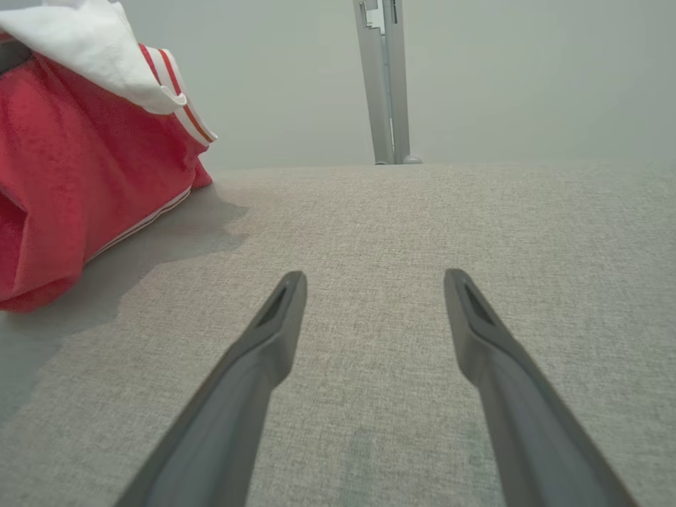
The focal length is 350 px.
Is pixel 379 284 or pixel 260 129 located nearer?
pixel 379 284

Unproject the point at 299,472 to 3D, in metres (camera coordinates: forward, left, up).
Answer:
(0.145, 0.016, -0.091)

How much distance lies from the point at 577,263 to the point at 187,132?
28.4 centimetres

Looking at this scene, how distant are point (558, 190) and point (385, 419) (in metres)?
0.22

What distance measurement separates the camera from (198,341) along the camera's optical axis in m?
0.21

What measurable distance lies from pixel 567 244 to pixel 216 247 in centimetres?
25.1

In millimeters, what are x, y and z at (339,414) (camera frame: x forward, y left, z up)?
(159, 0, -74)

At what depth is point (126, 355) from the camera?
21.2 centimetres

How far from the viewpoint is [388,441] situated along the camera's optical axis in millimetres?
146

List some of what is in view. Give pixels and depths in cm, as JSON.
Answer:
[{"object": "slim metal post", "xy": [379, 79], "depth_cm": 50.9}]

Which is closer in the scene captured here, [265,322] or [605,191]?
[265,322]

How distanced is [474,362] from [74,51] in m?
0.24

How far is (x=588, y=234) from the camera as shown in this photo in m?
0.22

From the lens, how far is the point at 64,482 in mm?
161

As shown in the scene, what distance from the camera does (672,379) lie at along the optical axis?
0.14m

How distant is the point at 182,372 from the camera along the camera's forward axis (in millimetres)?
196

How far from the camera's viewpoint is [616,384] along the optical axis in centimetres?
14.2
